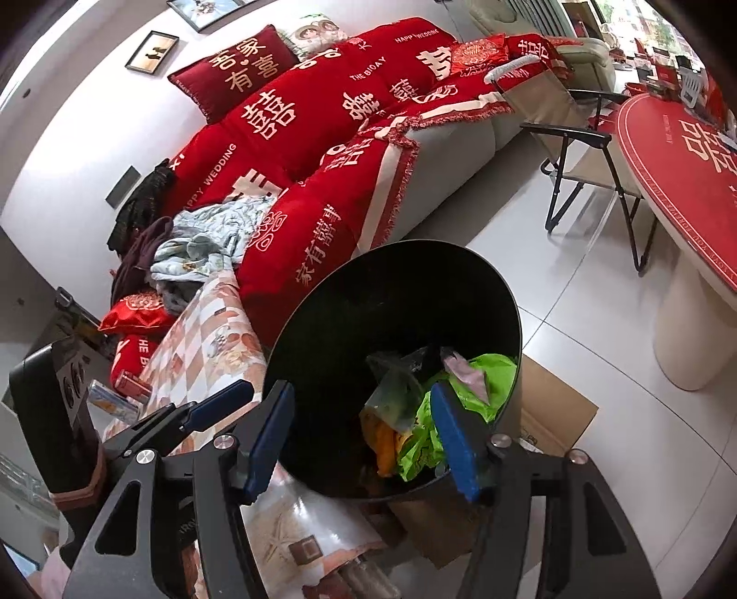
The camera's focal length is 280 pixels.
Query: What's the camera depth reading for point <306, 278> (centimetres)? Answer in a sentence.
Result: The photo places point <306, 278> at a depth of 84.3 centimeters.
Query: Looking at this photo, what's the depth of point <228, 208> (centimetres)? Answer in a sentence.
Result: The camera is separated from point <228, 208> by 108.8 centimeters.
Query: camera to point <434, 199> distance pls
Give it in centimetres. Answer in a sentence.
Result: Along the camera's viewing axis, point <434, 199> is 98.3 centimeters out.
